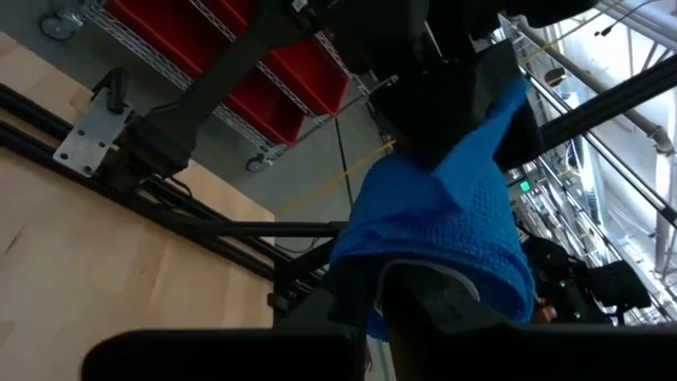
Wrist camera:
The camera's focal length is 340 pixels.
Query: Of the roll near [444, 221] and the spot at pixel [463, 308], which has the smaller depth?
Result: That would be the spot at pixel [463, 308].
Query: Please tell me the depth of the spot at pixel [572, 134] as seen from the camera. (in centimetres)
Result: The depth is 51.2 centimetres.
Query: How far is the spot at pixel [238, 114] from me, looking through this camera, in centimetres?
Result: The depth is 193.5 centimetres.
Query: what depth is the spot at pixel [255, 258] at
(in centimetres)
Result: It's 69.1 centimetres away.
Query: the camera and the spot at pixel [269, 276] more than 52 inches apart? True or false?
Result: False.
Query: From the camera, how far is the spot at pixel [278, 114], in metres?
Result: Its depth is about 2.110 metres.
